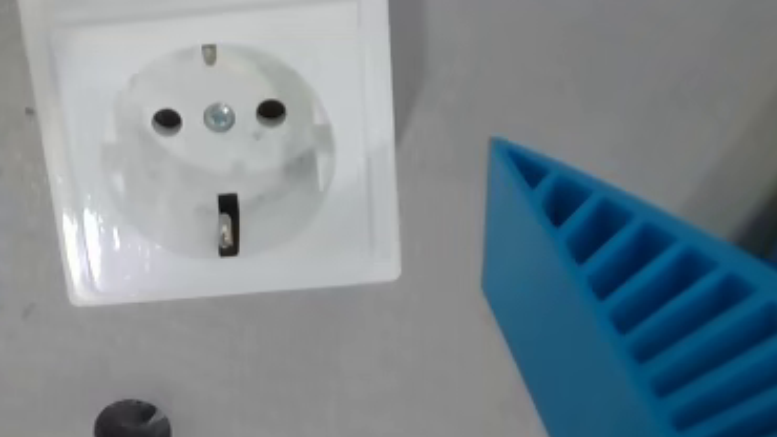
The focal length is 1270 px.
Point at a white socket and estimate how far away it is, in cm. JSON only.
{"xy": [211, 43], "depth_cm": 20.9}
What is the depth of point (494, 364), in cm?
29.1
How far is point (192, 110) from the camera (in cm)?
22.7
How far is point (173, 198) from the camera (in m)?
0.231
